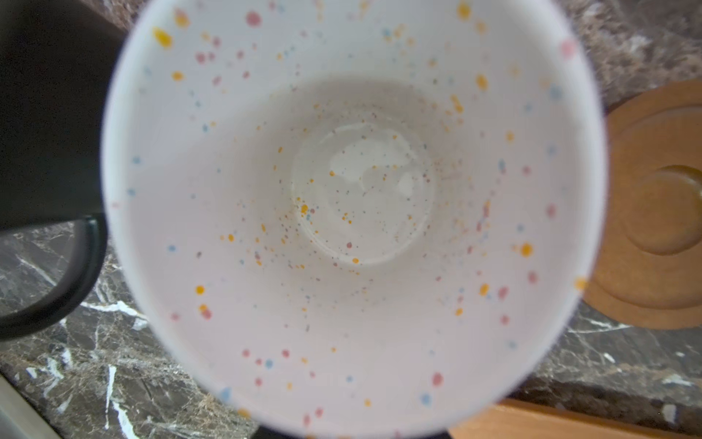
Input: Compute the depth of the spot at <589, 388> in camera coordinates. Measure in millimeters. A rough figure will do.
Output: 144
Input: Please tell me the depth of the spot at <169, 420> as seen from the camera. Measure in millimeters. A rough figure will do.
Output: 186
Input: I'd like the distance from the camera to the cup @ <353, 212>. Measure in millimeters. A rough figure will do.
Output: 130
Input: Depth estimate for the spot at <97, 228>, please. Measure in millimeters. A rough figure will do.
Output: 111
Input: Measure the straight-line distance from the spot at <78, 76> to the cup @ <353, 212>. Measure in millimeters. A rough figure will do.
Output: 106
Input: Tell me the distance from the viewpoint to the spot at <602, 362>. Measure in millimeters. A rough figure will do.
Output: 141
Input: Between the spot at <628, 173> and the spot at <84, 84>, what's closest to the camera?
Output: spot at <84, 84>
